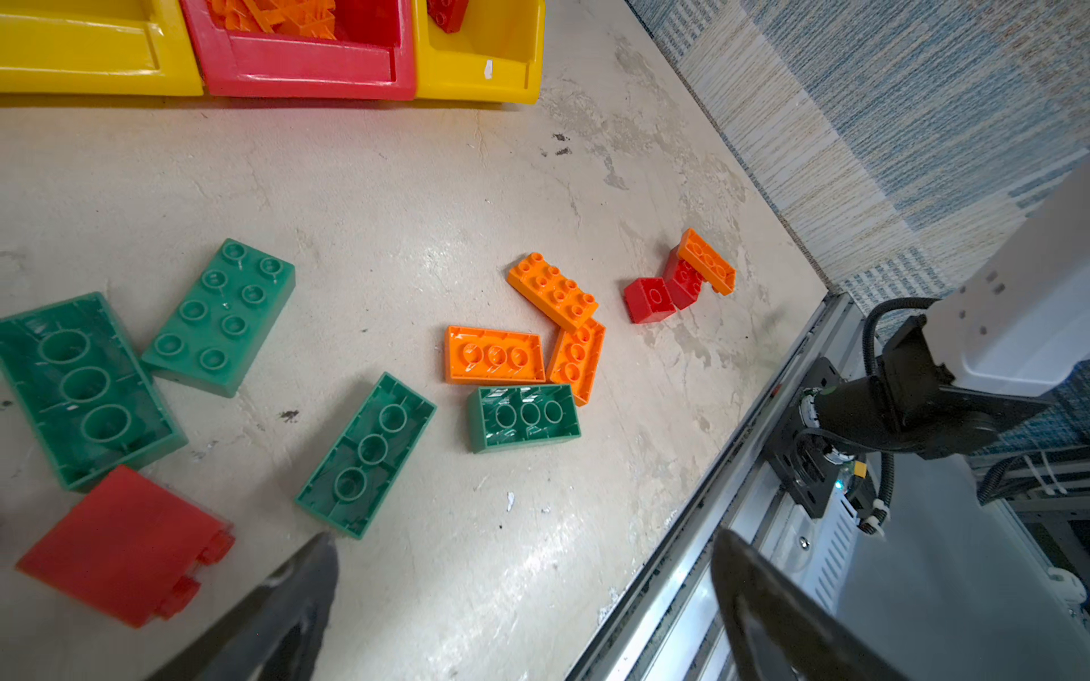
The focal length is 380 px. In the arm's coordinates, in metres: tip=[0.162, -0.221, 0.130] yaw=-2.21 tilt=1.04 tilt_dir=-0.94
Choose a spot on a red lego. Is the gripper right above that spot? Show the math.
Red lego: at (119, 554)
Spot straight below the gripper: (409, 552)
Error right in the image ≈ -0.100 m
Error up in the image ≈ -0.001 m
Image right, in the arm's axes = (cos(yaw), sin(yaw)) = (cos(-2.21), sin(-2.21)) = (-0.597, -0.803)
Image up, in the arm's axes = (-sin(yaw), cos(yaw)) = (0.803, -0.597)
Move = error right × image right + error up × image up = -0.100 × (-0.597, -0.803) + (-0.001) × (0.803, -0.597) = (0.059, 0.081) m
Target = tip + move = (0.162, -0.221) + (0.059, 0.081) = (0.221, -0.140) m
Distance to move = √(0.059² + 0.081²) = 0.100 m
Lined up (within 0.02 m)? 0.100 ≥ 0.02, so no
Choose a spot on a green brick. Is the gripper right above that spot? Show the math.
Green brick: at (342, 495)
Spot straight below the gripper: (409, 552)
Error right in the image ≈ -0.037 m
Error up in the image ≈ 0.021 m
Image right, in the arm's axes = (cos(yaw), sin(yaw)) = (cos(-2.21), sin(-2.21)) = (-0.597, -0.803)
Image up, in the arm's axes = (-sin(yaw), cos(yaw)) = (0.803, -0.597)
Move = error right × image right + error up × image up = -0.037 × (-0.597, -0.803) + 0.021 × (0.803, -0.597) = (0.039, 0.017) m
Target = tip + move = (0.162, -0.221) + (0.039, 0.017) = (0.201, -0.204) m
Distance to move = √(0.039² + 0.017²) = 0.043 m
Lined up (within 0.02 m)? 0.043 ≥ 0.02, so no
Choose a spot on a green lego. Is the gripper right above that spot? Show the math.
Green lego: at (210, 339)
Spot straight below the gripper: (409, 552)
Error right in the image ≈ -0.102 m
Error up in the image ≈ 0.076 m
Image right, in the arm's axes = (cos(yaw), sin(yaw)) = (cos(-2.21), sin(-2.21)) = (-0.597, -0.803)
Image up, in the arm's axes = (-sin(yaw), cos(yaw)) = (0.803, -0.597)
Move = error right × image right + error up × image up = -0.102 × (-0.597, -0.803) + 0.076 × (0.803, -0.597) = (0.122, 0.037) m
Target = tip + move = (0.162, -0.221) + (0.122, 0.037) = (0.284, -0.184) m
Distance to move = √(0.122² + 0.037²) = 0.127 m
Lined up (within 0.02 m)? 0.127 ≥ 0.02, so no
